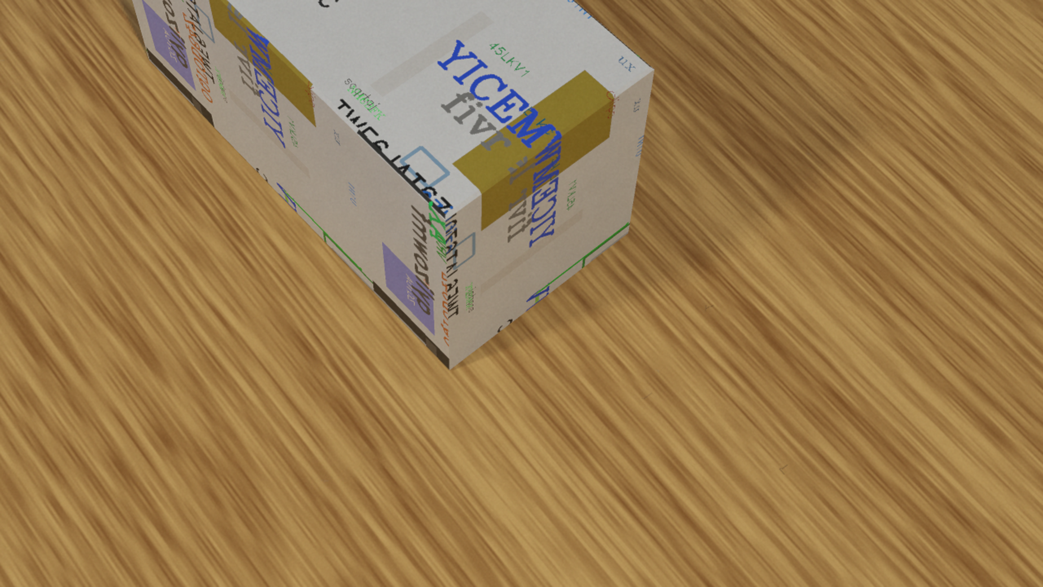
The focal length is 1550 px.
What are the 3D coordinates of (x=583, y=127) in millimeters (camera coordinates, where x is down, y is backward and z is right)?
(-37, -344, 14)

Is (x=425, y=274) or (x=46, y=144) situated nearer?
(x=425, y=274)

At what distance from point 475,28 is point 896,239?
0.13 m

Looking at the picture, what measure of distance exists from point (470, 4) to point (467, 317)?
74 mm

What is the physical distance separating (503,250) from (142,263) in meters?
0.10

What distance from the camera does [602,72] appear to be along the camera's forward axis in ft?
1.14

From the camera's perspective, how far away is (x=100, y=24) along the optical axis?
0.44 meters

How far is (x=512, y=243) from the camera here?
36.0cm

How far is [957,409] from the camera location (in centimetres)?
38.6

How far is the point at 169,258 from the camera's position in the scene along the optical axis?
1.318ft

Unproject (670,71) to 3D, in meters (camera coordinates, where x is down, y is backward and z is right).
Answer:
(-0.062, -0.437, 0.042)

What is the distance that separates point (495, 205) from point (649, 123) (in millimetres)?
101

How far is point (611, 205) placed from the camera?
0.39 metres

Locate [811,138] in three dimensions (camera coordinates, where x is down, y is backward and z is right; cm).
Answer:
(-4.3, -42.7, 8.0)

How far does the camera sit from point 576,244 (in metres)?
0.39

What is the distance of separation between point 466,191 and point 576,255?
0.228 feet

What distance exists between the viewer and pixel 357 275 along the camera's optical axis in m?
0.40

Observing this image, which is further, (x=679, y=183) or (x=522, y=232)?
(x=679, y=183)

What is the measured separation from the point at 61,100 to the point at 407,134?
0.14 metres

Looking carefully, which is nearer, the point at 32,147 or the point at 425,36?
the point at 425,36

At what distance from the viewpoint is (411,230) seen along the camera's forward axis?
348 mm
